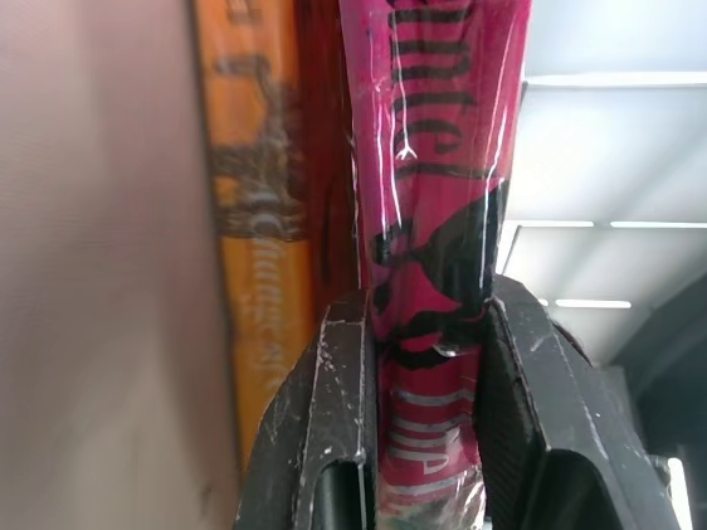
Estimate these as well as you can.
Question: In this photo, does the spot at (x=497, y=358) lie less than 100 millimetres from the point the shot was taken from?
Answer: Yes.

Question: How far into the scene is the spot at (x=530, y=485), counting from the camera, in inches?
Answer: It's 2.4 inches away.

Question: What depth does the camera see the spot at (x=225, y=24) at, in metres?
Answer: Its depth is about 0.102 metres.

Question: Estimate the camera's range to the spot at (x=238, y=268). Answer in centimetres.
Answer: 11.9 centimetres.

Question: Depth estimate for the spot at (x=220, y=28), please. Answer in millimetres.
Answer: 102 millimetres, roughly.

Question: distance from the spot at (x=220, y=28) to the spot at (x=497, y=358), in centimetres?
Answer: Roughly 8.4 centimetres.

